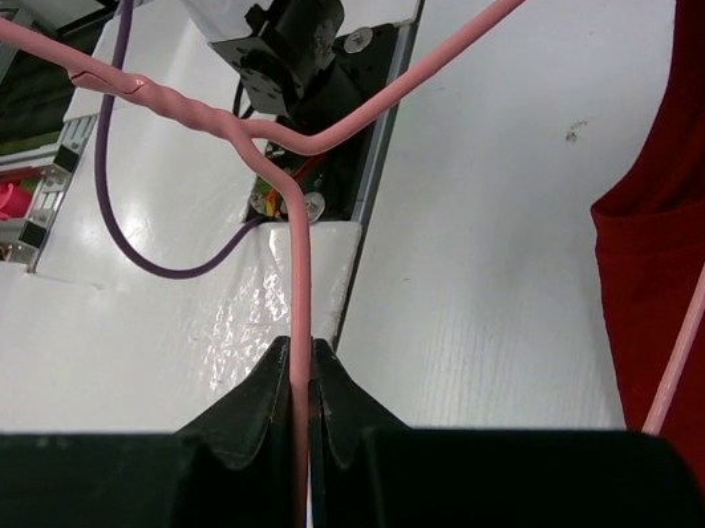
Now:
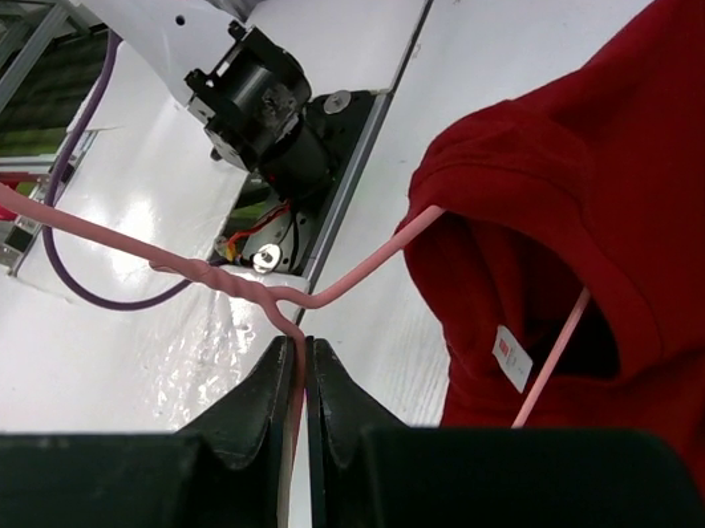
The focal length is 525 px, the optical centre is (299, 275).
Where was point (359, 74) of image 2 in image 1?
[375, 9]
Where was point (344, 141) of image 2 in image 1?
[373, 78]
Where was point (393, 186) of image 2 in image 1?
[436, 114]
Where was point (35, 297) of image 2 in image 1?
[59, 290]
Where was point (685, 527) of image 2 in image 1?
on the gripper
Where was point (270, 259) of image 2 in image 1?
[314, 208]
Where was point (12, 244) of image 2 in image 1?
[27, 241]
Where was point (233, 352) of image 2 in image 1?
[288, 308]
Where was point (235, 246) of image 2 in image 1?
[275, 200]
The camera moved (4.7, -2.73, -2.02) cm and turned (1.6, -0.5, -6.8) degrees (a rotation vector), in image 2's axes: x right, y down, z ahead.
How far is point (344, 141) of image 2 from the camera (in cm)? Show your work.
Same point in image 1: (373, 78)
Lens distortion: small
With the camera's turn undone = (373, 78) rotated by (-1.6, 0.5, 6.8) degrees = (399, 105)
Disparity in x = 399 - 344 = 55 px
Pixels from centre = 399 - 299 = 100 px
Depth = (focal length * move right - pixels from centre * move ahead) / disparity = (525 * 4.7 - 100 * (-2.02)) / 55 = (2467.5 - (-202)) / 55 = 2669.5 / 55 = 48.5 cm
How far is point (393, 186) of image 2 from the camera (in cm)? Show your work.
Same point in image 1: (436, 114)
Lens distortion: small
With the camera's turn undone = (436, 114) rotated by (-1.6, 0.5, 6.8) degrees = (457, 147)
Disparity in x = 457 - 393 = 64 px
Pixels from centre = 457 - 299 = 158 px
Depth = (focal length * move right - pixels from centre * move ahead) / disparity = (525 * 4.7 - 158 * (-2.02)) / 64 = (2467.5 - (-319.16)) / 64 = 2786.66 / 64 = 43.5 cm
